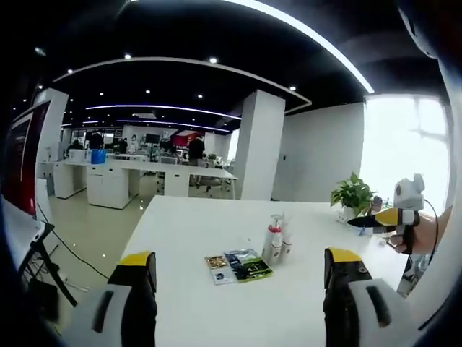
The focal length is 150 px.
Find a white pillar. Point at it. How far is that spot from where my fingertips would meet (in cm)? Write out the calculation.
Where the fingertips would meet: at (235, 242), depth: about 12.4 cm
White pillar: at (257, 155), depth: about 286.8 cm
Ahead = object depth - fingertip depth = 286.8 - 12.4 = 274.4 cm
Right of the fingertips: about 36.8 cm
Down from the fingertips: about -58.9 cm
Distance = sqrt(ahead^2 + right^2 + down^2) = sqrt(274.4^2 + 36.8^2 + (-58.9)^2) = 283.1 cm
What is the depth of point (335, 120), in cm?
234.3
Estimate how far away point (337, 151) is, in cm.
233.1
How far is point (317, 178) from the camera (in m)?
2.748
